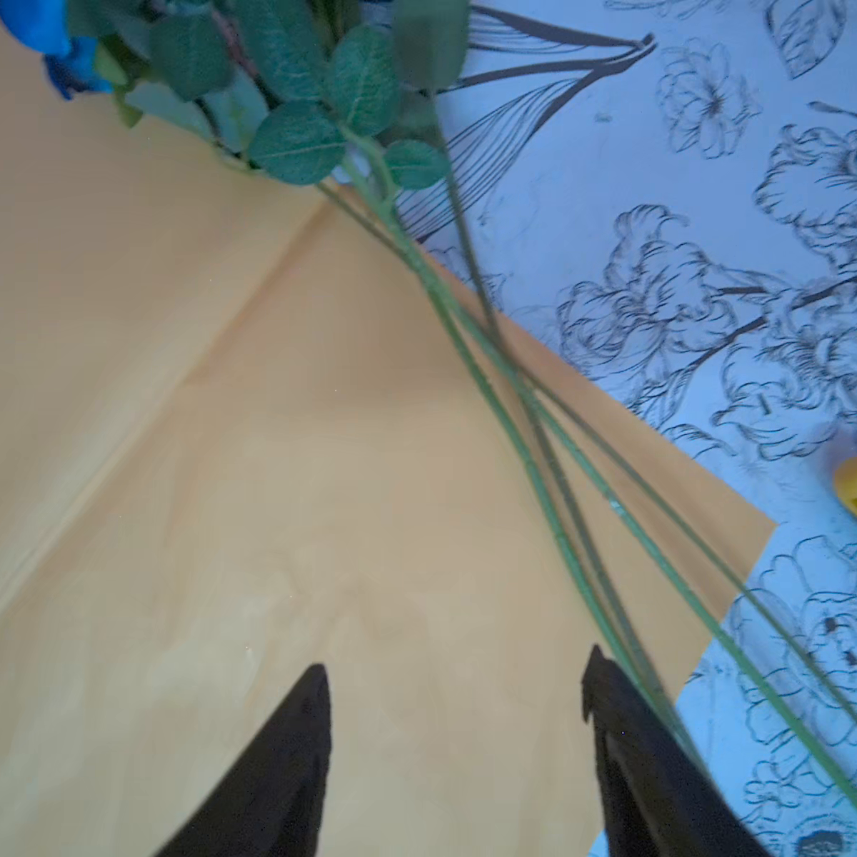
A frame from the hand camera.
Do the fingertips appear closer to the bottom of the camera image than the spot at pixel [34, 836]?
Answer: No.
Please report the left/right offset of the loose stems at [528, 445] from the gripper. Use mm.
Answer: The lateral move that lines the hand up with the loose stems at [528, 445] is 36 mm to the right.
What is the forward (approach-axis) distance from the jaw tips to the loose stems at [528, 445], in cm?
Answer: Depth-wise, along the approach, the loose stems at [528, 445] lies in front of the fingers by 14.4 cm.
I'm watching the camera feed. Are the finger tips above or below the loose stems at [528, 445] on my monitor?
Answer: The finger tips appear below the loose stems at [528, 445] in the frame.
